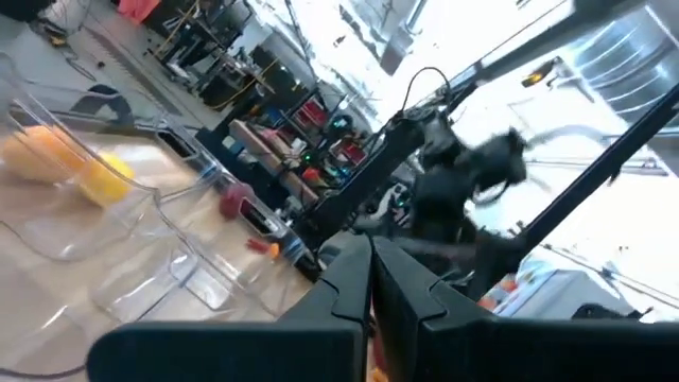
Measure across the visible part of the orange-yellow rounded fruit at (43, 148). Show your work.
Actual span: about 5.6 cm
Edges: (39, 181), (46, 127)
Apparent span = sqrt((46 - 39)^2 + (181 - 127)^2) = 54 px
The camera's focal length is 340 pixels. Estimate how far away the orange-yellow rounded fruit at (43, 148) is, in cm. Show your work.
Distance = focal length * actual span / apparent span = 340 * 5.6 / 54 = 35.3 cm
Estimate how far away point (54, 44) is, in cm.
299.1
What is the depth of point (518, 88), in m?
3.776
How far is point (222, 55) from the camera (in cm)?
491.9
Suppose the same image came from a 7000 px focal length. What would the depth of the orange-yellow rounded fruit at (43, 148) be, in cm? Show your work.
Distance = focal length * actual span / apparent span = 7000 * 5.6 / 54 = 725.9 cm
